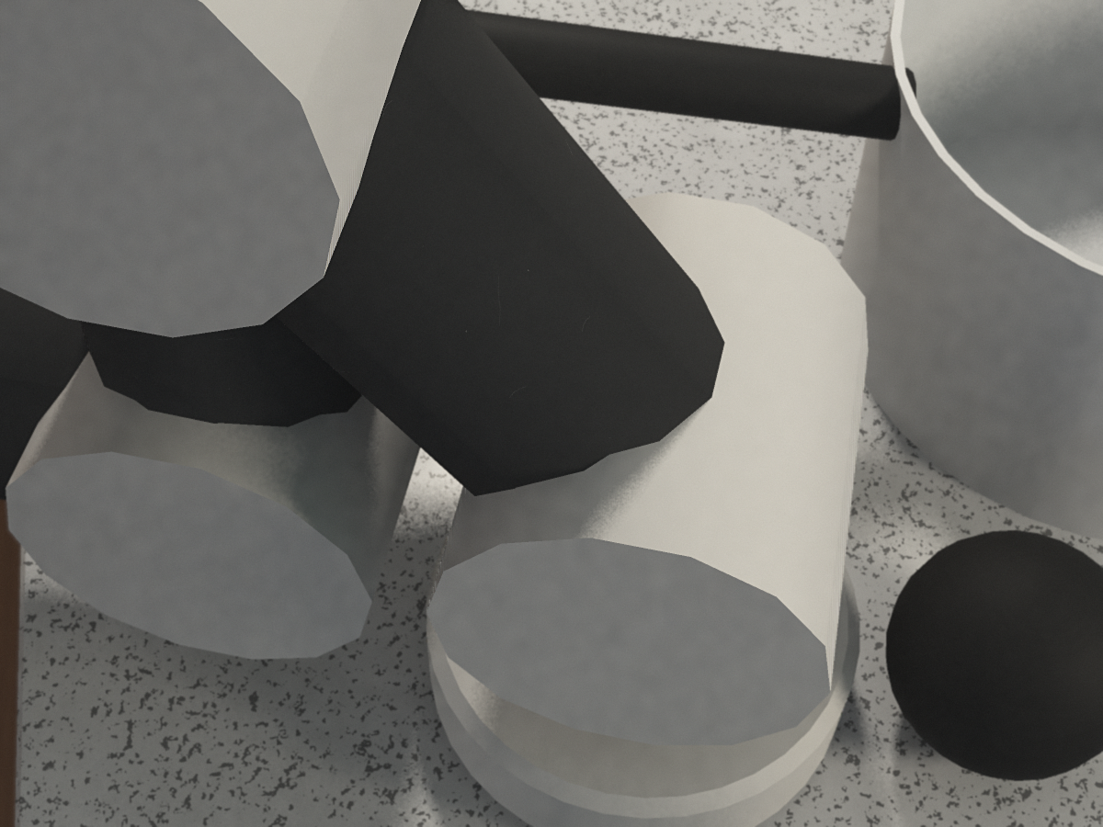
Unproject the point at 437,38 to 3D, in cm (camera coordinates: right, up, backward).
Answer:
(-2.2, 7.1, -29.4)

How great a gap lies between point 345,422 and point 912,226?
0.19 m

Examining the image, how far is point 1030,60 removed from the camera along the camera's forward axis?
0.58m

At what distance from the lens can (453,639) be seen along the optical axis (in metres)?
0.38

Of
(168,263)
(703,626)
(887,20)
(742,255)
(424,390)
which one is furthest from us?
(887,20)

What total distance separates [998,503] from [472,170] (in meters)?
0.28

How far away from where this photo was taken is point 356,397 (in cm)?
38.4

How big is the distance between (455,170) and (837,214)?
1.038 ft

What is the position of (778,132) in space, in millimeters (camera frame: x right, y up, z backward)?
(89, 110, -611)

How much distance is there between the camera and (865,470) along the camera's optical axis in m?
0.52

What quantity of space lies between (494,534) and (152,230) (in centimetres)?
10.5

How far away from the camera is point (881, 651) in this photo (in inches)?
18.78

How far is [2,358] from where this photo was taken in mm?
389

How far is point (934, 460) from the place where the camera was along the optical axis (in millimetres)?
519

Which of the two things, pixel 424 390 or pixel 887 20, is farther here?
pixel 887 20

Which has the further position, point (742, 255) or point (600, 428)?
point (742, 255)

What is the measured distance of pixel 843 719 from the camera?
464mm
